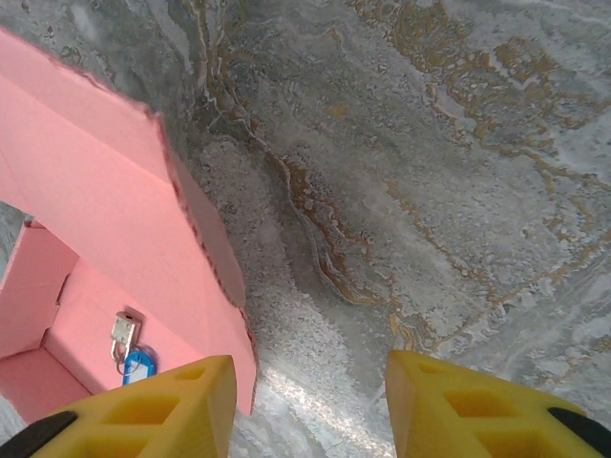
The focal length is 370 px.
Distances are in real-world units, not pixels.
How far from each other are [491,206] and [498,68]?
0.200 ft

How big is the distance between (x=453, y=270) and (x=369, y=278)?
4.0 centimetres

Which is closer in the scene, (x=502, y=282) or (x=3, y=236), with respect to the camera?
(x=502, y=282)

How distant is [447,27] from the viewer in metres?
0.170

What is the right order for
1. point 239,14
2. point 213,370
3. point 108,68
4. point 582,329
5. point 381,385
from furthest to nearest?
1. point 108,68
2. point 239,14
3. point 381,385
4. point 582,329
5. point 213,370

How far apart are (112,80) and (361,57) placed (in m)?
0.168

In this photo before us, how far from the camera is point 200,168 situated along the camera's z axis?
0.222 metres

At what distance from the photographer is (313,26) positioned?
0.634 feet

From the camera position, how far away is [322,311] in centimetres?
19.6

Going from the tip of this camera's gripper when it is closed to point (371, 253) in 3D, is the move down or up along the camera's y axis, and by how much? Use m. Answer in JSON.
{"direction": "up", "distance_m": 0.024}

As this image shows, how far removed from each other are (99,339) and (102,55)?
0.629 ft

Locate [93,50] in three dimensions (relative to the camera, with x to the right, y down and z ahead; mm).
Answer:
(-145, -122, 251)

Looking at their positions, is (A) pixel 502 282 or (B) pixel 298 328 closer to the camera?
(A) pixel 502 282

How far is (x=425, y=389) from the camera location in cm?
7.0

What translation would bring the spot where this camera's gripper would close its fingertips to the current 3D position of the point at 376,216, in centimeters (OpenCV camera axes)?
(3.3, -4.2, 9.1)

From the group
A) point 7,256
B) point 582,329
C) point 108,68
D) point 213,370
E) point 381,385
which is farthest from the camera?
point 7,256

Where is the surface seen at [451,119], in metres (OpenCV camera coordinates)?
(0.066, -0.050, 0.170)

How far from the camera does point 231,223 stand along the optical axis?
0.703 ft

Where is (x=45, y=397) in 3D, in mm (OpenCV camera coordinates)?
(-173, 112, 245)

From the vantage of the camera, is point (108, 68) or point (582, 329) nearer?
point (582, 329)

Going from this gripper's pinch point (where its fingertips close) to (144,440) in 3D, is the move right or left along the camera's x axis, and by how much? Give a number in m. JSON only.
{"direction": "left", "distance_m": 0.027}

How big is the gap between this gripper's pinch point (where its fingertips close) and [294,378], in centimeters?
11.9

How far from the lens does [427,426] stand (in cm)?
6.5

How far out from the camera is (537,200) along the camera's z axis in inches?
6.25

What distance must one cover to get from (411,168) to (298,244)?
0.070 m

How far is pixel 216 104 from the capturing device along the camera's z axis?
0.216 metres

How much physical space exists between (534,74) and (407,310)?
11.8cm
